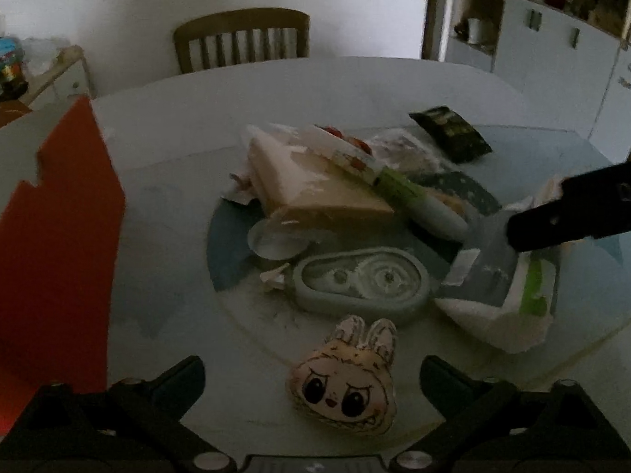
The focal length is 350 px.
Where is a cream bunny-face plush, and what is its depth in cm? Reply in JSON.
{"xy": [344, 384], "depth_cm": 13.8}
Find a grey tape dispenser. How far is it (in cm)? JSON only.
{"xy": [358, 283], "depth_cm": 19.8}
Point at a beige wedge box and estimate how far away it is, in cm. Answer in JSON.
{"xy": [312, 185], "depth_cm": 21.6}
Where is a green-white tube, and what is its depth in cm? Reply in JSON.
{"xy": [418, 199], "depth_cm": 22.7}
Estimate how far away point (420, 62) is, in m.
0.53
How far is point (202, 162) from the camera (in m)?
0.31
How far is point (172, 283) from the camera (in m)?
0.22
